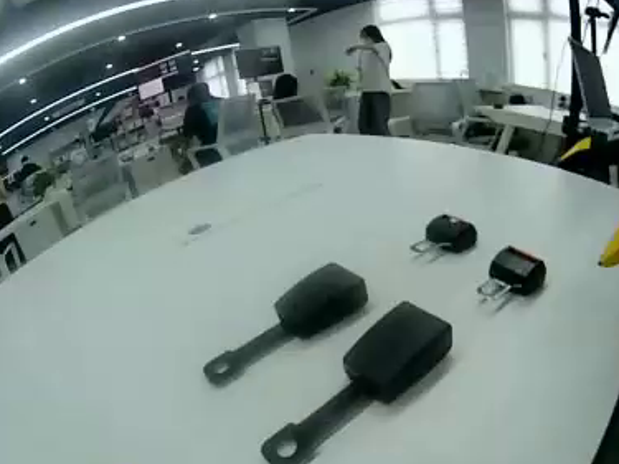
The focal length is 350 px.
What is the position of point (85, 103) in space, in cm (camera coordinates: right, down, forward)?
(-336.6, -217.8, 427.7)

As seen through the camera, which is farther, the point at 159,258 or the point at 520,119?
the point at 520,119

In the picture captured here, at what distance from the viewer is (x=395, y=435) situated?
0.187 meters

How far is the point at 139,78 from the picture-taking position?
453.6cm

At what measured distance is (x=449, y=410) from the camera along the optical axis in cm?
19.6

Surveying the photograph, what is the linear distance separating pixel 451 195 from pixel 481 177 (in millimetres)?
130

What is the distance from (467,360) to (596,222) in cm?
38.5

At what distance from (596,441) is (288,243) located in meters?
0.396

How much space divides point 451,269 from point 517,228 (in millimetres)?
150

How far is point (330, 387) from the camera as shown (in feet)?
0.765

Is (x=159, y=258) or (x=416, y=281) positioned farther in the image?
(x=159, y=258)

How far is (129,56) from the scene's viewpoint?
4.587 meters

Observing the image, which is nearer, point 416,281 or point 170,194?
point 416,281

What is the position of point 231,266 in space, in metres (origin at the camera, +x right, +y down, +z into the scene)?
(-0.095, 0.040, 0.419)

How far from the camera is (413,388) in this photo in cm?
21.8

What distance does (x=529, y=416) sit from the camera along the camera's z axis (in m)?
0.175

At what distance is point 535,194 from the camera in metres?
0.512

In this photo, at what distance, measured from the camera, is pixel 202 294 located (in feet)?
1.213

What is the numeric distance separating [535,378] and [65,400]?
41.8cm

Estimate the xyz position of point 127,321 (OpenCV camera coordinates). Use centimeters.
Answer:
(-20.9, 8.9, 35.0)

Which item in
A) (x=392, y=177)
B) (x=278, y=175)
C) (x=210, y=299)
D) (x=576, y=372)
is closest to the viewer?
(x=576, y=372)

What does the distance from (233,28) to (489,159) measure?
19.039 feet

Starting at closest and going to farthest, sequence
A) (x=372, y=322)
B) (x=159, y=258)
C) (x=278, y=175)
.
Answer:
1. (x=372, y=322)
2. (x=159, y=258)
3. (x=278, y=175)
